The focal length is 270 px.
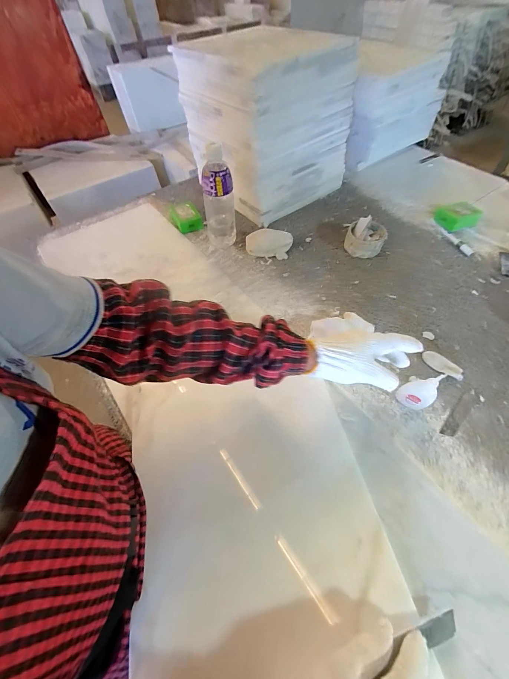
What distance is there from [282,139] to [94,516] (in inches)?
28.11

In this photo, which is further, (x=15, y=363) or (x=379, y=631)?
(x=379, y=631)

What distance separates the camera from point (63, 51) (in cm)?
174.6

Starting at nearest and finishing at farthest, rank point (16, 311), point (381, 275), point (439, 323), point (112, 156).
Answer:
point (16, 311), point (439, 323), point (381, 275), point (112, 156)

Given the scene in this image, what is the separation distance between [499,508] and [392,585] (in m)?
0.182

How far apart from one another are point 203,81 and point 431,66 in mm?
559

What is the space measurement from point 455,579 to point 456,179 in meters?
1.012

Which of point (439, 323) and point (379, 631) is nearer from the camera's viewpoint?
point (379, 631)

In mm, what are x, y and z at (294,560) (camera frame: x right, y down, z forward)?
(46, 257, 318)

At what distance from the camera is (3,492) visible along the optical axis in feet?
0.578

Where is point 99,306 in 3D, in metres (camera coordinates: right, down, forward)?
(-0.141, -0.030, 0.250)

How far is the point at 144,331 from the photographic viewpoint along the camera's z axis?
29.1 cm

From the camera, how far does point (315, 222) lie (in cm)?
70.9

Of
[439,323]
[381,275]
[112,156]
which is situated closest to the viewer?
[439,323]

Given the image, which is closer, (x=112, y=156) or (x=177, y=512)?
(x=177, y=512)

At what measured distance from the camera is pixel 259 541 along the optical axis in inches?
13.10

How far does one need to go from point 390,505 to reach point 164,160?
2.118 metres

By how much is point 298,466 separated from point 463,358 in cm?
35.3

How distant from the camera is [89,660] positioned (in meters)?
0.258

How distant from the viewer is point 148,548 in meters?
0.332

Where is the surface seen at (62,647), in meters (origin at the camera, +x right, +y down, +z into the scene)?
(-0.136, 0.218, 0.194)

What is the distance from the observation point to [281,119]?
555 millimetres

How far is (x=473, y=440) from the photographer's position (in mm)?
408
